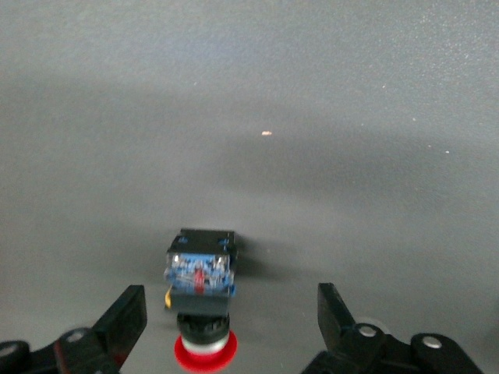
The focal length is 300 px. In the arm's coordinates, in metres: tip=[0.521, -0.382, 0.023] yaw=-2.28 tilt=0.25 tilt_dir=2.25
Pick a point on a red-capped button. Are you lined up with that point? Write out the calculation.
Red-capped button: pixel (201, 285)
Spot straight below the gripper: (232, 304)
Error right in the picture ≈ -0.017 m
Error up in the picture ≈ 0.012 m
Picture right, in the arm's axes = (cos(yaw), sin(yaw)) = (cos(-2.28), sin(-2.28)) = (-0.651, -0.759)
Picture up, in the arm's axes = (-sin(yaw), cos(yaw)) = (0.759, -0.651)
Move = error right × picture right + error up × picture up = -0.017 × (-0.651, -0.759) + 0.012 × (0.759, -0.651) = (0.020, 0.005) m
Goal = tip + move = (0.521, -0.382) + (0.020, 0.005) = (0.541, -0.377) m
Length of the move = √(0.020² + 0.005²) = 0.021 m
Lined up (within 0.02 m)? 0.021 ≥ 0.02, so no
